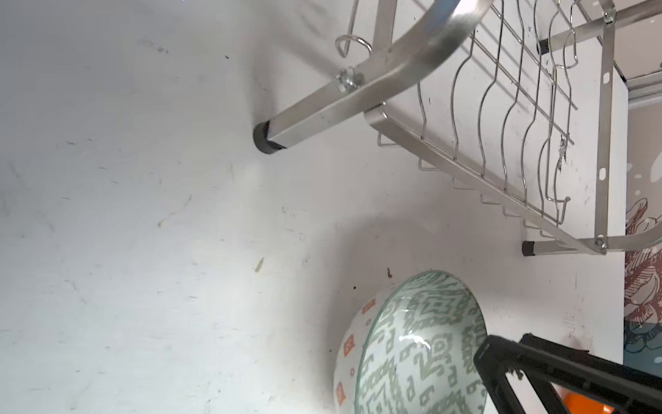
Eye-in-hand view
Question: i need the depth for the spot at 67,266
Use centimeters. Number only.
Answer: 18.2

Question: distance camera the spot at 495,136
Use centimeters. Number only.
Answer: 38.9

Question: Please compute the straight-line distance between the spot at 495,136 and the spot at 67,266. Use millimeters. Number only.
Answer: 347

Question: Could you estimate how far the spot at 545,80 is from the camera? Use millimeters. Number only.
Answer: 471

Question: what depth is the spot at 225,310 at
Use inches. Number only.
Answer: 8.5

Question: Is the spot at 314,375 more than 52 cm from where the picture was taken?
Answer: nope

